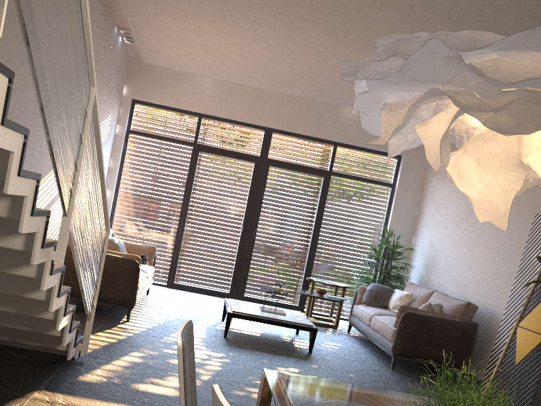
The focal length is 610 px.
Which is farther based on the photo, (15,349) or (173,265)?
(173,265)

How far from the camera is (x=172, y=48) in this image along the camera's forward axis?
841 centimetres

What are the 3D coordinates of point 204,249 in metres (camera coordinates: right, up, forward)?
(-1.11, -0.78, 10.16)

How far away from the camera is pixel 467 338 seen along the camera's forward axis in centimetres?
692

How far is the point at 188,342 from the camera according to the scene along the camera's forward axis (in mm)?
2183

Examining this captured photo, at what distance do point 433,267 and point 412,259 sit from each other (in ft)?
3.28

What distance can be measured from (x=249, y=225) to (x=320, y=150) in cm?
174

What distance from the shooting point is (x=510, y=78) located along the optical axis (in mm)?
1546

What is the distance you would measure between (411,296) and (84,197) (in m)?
5.72

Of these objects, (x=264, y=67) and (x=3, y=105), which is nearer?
(x=3, y=105)

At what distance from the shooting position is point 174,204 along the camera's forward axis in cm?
1013

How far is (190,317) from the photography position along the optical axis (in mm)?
7615

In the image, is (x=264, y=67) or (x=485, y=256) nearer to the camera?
(x=485, y=256)

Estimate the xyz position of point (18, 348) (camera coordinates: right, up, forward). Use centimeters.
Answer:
(-199, -114, 471)

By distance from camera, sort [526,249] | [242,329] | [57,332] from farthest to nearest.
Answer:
[242,329] → [526,249] → [57,332]

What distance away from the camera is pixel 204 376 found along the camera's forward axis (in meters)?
4.98

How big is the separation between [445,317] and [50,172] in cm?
468

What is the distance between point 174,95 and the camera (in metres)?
9.99

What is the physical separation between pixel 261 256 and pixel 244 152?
1.75 meters

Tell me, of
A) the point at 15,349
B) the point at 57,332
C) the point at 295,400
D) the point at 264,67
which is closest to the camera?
the point at 295,400

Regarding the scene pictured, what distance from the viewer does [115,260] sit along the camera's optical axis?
21.5 feet

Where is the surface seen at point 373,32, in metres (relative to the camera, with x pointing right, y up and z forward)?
(1.02, 1.69, 6.29)

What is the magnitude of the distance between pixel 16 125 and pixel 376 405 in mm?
1784
